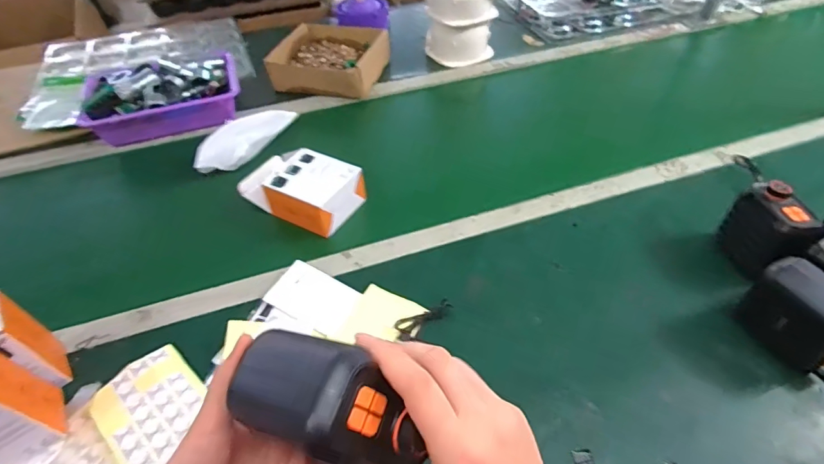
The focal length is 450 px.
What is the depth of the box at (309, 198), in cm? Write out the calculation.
Edge pixels: (258, 167), (357, 209)
Real size ≈ 16.7 cm
Size in pixels = √((357 − 258)² + (209 − 167)²) = 108 px
Distance = focal length × real size / size in pixels = 450 × 16.7 / 108 = 69.6 cm
